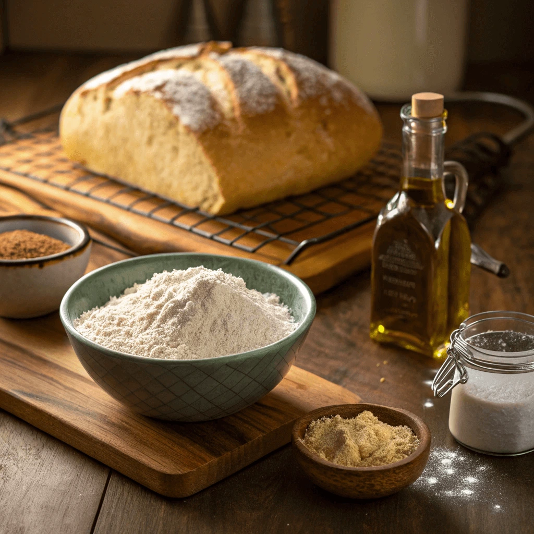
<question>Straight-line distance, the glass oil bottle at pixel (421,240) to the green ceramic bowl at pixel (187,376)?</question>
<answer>Approx. 8.1 in</answer>
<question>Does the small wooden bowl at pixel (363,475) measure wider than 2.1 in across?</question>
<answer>Yes</answer>
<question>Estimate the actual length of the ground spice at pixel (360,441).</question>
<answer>Approx. 2.6 in</answer>
